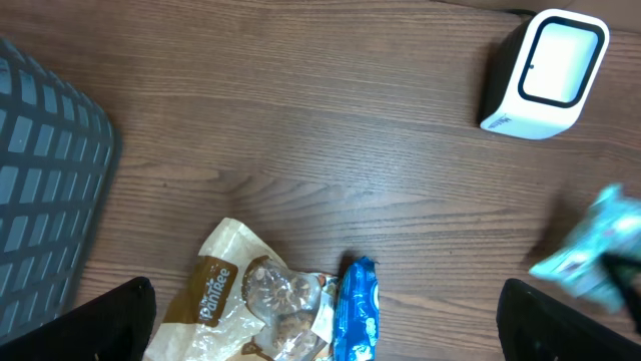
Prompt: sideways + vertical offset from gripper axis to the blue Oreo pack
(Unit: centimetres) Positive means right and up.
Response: (3.8, -20.4)

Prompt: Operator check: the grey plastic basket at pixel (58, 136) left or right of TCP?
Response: left

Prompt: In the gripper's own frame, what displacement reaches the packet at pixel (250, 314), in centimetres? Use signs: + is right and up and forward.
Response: (-7.7, -20.9, 17.9)

